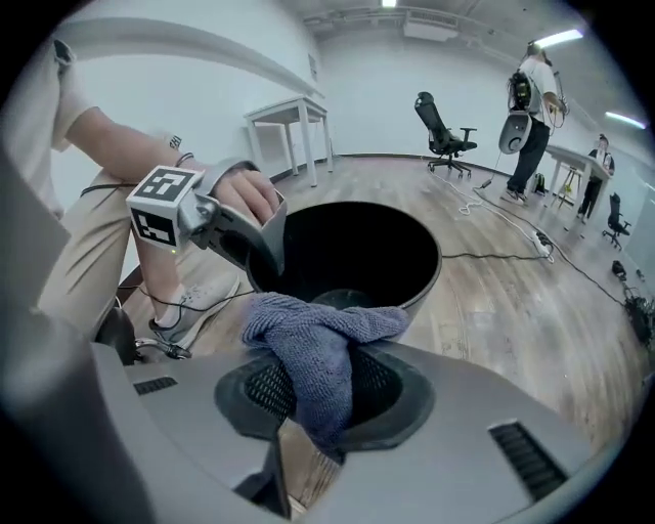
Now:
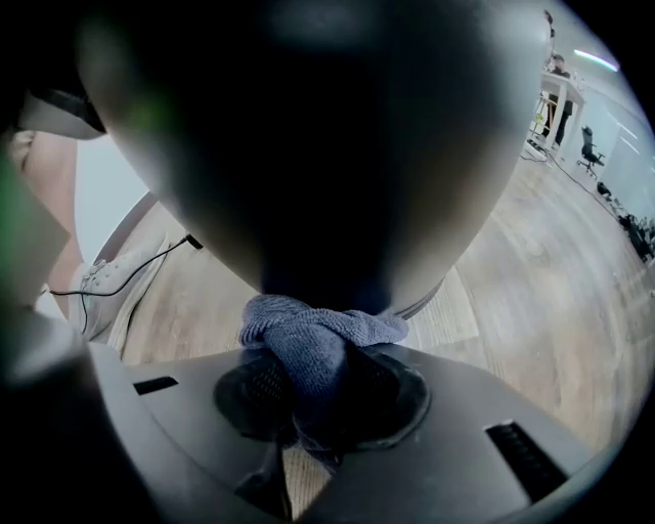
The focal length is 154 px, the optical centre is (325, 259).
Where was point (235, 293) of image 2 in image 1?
hidden
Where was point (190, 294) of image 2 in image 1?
hidden
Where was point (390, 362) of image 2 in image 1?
on the gripper
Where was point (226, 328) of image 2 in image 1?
hidden
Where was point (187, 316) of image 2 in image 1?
hidden
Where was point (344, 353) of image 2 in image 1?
on the gripper
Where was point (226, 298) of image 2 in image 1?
hidden
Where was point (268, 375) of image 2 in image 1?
on the gripper
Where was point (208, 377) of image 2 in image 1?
on the gripper
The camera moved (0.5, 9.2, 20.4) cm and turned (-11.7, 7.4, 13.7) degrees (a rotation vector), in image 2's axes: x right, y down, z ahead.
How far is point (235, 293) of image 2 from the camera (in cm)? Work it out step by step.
Match in image 1: hidden, so can't triangulate
Depth: about 15.7 cm
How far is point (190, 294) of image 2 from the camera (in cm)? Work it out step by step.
Match in image 1: hidden, so can't triangulate
Depth: about 16.7 cm
